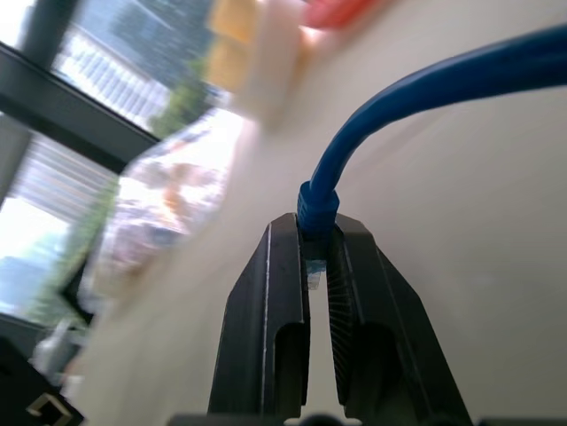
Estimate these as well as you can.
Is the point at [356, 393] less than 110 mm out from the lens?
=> yes
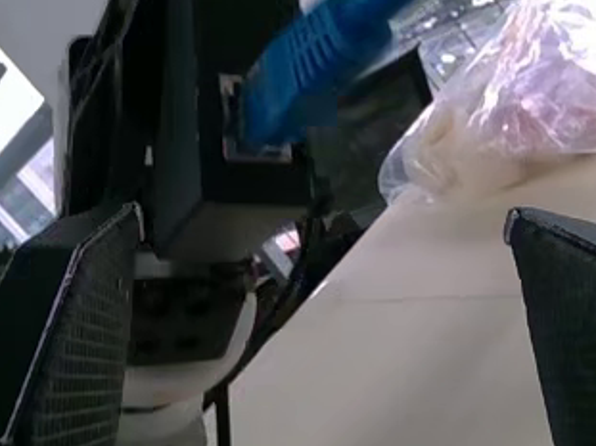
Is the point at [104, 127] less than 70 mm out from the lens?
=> no
